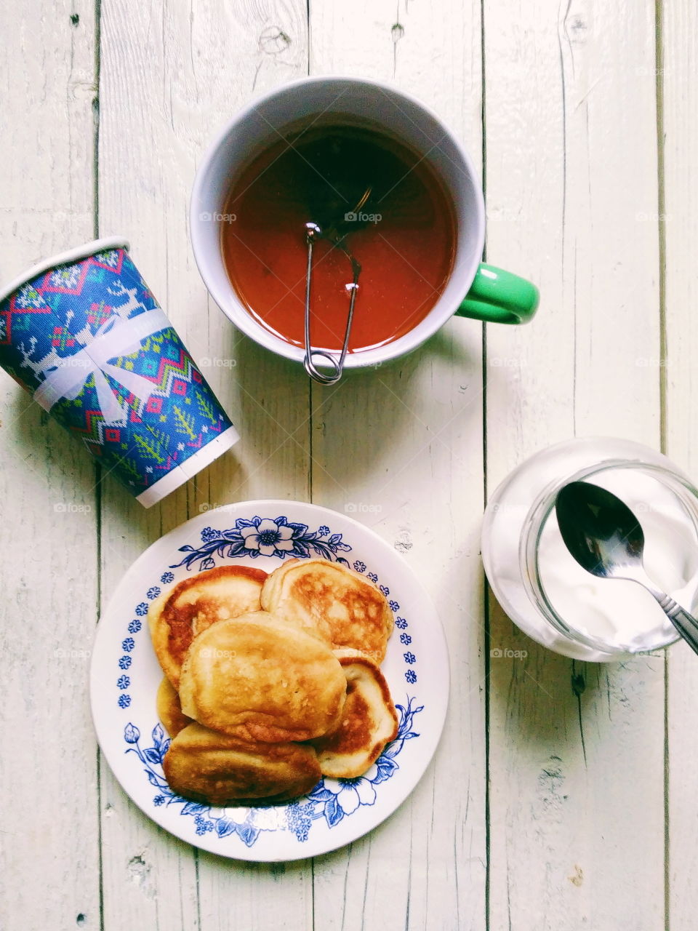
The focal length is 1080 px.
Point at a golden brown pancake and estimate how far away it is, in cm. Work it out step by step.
Position in the image: (262, 681)
Endpoints: (182, 668), (343, 695)
Span in the image = sqrt((343 - 182)**2 + (695 - 668)**2) = 163 px
Actual span ~ 6.7 cm
Depth = focal length * actual span / span in the image = 1080 * 6.7 / 163 = 44.4 cm
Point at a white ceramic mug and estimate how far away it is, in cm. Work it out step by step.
Position in the image: (399, 125)
Endpoints: (218, 139), (536, 289)
Span in the image = sqrt((536 - 218)**2 + (289 - 139)**2) = 352 px
Actual span ~ 13.4 cm
Depth = focal length * actual span / span in the image = 1080 * 13.4 / 352 = 41.1 cm
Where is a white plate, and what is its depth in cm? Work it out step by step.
Position in the image: (143, 677)
Endpoints: (171, 532), (364, 833)
Span in the image = sqrt((364 - 171)**2 + (833 - 532)**2) = 358 px
Actual span ~ 15.5 cm
Depth = focal length * actual span / span in the image = 1080 * 15.5 / 358 = 46.8 cm
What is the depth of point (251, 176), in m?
0.420
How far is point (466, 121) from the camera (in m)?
0.483
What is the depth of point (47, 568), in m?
0.482
